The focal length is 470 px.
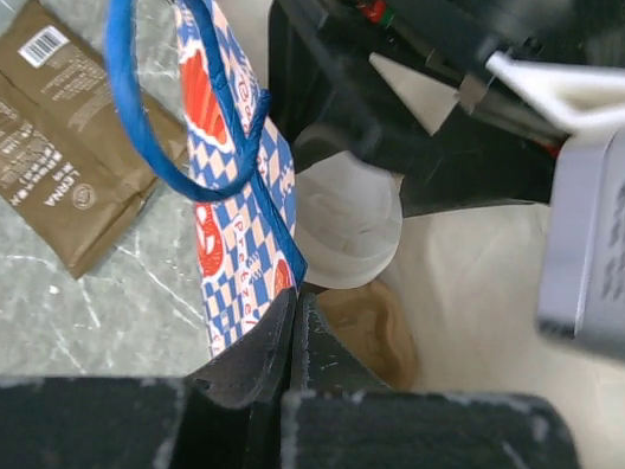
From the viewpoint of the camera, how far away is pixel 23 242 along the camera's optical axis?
0.519m

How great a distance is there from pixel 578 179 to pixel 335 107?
62mm

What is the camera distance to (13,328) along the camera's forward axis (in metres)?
0.503

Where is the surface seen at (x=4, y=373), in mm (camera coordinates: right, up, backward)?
(-334, -151, -496)

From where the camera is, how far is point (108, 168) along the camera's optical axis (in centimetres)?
48.6

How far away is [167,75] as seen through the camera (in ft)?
1.724

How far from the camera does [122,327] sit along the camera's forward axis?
1.591 feet

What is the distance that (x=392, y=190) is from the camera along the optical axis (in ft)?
0.796

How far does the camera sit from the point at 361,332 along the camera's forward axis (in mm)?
413

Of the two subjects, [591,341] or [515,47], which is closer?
[591,341]

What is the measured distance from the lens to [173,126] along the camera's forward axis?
497 millimetres

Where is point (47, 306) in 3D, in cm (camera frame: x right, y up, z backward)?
(-28.8, -7.8, -50.2)

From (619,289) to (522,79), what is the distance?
4.9 cm

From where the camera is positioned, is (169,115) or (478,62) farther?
(169,115)

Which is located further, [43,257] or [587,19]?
[43,257]

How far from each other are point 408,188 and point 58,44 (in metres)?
0.474

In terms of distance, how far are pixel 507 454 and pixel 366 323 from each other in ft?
1.266

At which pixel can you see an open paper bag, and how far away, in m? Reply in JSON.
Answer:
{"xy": [225, 233], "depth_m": 0.180}
